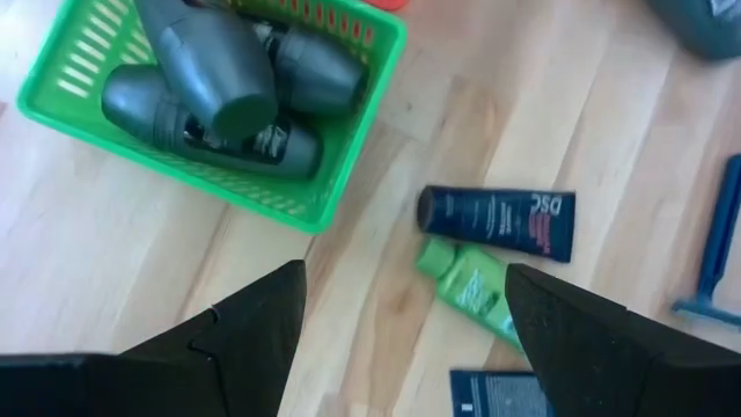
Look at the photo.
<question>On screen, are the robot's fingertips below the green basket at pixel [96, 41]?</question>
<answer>Yes.</answer>
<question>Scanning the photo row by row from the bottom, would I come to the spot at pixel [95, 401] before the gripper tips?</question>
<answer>Yes.</answer>
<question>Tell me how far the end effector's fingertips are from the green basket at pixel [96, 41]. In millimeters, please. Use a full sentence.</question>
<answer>The green basket at pixel [96, 41] sits 200 mm from the gripper's fingertips.</answer>
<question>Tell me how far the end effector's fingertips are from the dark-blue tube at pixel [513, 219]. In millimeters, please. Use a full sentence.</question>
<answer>The dark-blue tube at pixel [513, 219] sits 134 mm from the gripper's fingertips.</answer>
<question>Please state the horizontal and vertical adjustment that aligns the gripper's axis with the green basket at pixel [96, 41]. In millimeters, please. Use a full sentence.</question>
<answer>The in-plane displacement from the gripper axis to the green basket at pixel [96, 41] amounts to 151 mm to the left and 73 mm up.</answer>
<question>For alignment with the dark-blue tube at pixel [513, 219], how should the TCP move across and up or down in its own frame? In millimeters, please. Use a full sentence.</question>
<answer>The in-plane displacement from the gripper axis to the dark-blue tube at pixel [513, 219] amounts to 72 mm to the right and 24 mm down.</answer>
